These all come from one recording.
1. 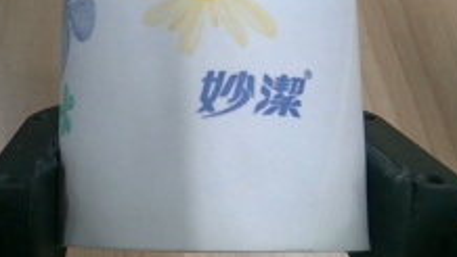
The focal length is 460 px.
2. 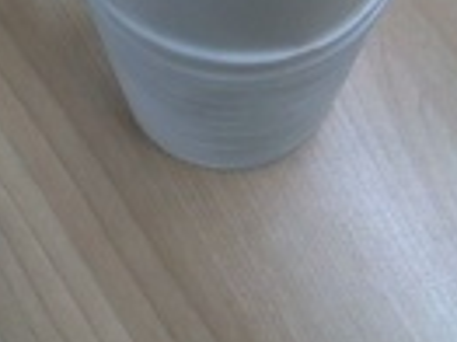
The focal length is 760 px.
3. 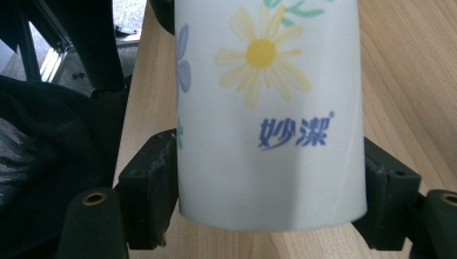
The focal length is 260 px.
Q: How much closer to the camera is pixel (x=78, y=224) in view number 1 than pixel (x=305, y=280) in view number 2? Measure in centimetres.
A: 17.5 cm.
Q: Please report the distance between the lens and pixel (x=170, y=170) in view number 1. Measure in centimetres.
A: 6.4 cm.
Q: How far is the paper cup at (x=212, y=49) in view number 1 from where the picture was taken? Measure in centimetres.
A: 6.5 cm.
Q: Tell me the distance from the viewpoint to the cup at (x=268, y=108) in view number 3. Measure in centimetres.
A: 6.2 cm.
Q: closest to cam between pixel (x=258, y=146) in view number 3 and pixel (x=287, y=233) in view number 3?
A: Pixel (x=258, y=146) in view number 3.
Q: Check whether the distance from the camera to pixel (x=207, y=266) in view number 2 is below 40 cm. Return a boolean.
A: True
